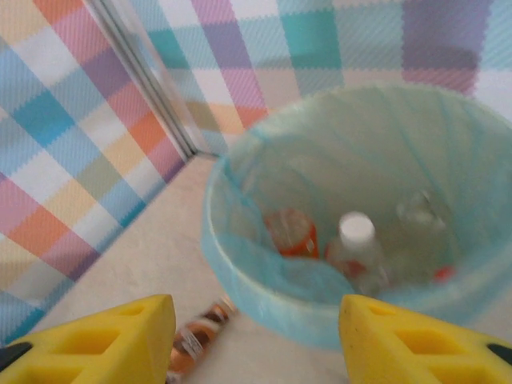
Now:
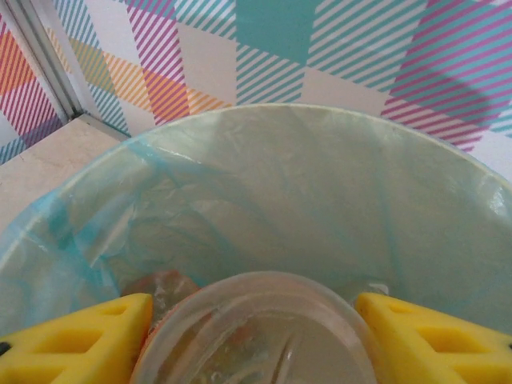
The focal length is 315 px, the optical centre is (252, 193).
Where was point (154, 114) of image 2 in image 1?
hidden
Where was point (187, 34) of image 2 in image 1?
[262, 75]
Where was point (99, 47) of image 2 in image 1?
[206, 102]
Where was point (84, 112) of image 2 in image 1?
[198, 151]
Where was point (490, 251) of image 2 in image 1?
[464, 137]
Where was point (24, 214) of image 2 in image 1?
[215, 166]
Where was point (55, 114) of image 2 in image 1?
[180, 157]
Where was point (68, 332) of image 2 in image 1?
on the gripper
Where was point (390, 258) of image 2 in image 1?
[419, 169]
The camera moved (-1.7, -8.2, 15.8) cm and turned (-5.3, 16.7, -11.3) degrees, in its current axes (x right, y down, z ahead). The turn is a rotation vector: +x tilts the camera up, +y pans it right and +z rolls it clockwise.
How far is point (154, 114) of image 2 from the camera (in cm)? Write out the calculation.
Same point in image 1: hidden, so can't triangulate
Depth ≈ 53.9 cm
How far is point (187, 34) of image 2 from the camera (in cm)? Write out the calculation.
Same point in image 1: (262, 75)
Lens distortion: small
Without the rotation = (262, 75) rotated by (5.3, -16.7, 11.3) degrees = (195, 32)
Shift in x = 195 − 187 = 8 px, too small to triangulate
Depth ≈ 38.0 cm
